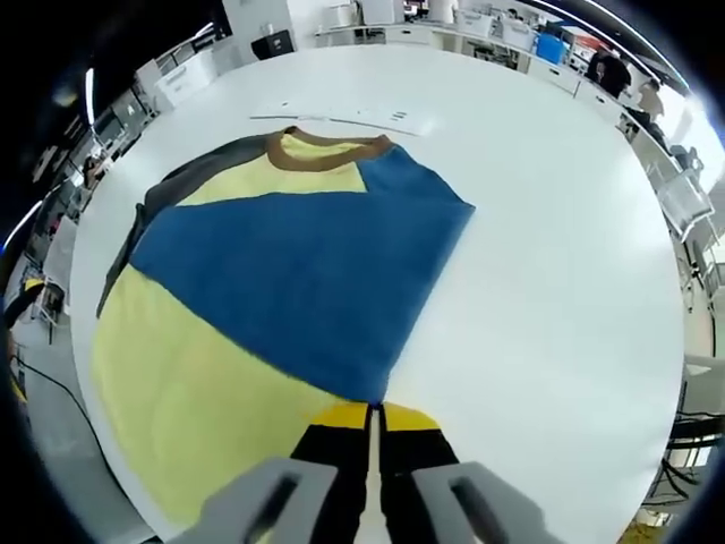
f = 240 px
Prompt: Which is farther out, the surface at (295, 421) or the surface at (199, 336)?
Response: surface at (199, 336)

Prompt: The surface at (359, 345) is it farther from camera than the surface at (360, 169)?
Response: no

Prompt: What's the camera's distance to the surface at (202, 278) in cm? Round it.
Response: 15

